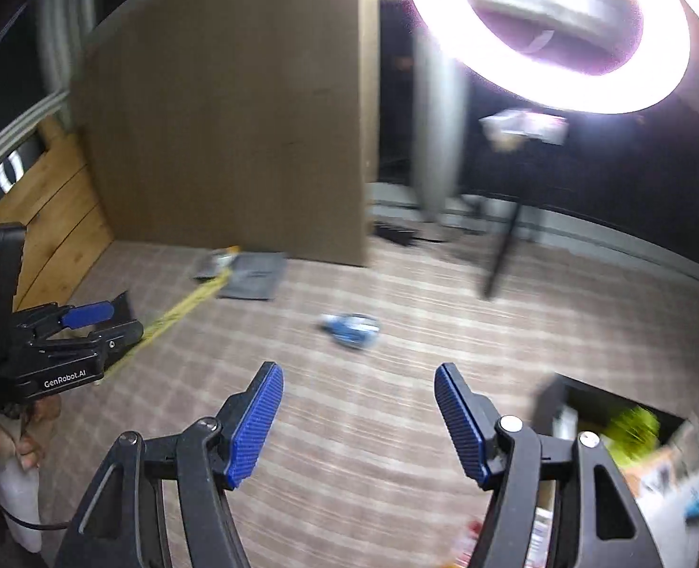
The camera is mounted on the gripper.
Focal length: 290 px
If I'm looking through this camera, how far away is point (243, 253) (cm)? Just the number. 37.5
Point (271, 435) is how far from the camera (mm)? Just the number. 227
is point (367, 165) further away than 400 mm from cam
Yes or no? No
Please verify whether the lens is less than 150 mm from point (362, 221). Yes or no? No
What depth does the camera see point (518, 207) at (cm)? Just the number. 25.4
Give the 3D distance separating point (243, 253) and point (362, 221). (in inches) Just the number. 6.7
